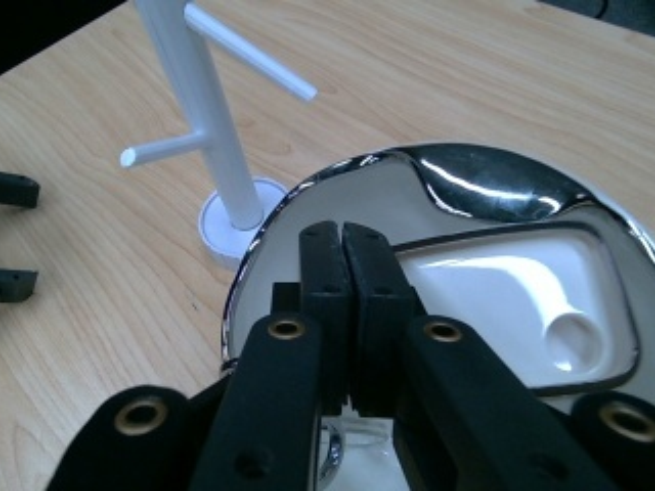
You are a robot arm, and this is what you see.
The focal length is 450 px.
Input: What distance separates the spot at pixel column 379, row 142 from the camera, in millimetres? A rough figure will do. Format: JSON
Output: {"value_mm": 298}
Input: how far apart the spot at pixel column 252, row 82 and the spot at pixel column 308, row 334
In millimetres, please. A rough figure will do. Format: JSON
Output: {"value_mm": 313}
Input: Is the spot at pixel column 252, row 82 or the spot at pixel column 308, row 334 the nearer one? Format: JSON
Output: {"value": "spot at pixel column 308, row 334"}
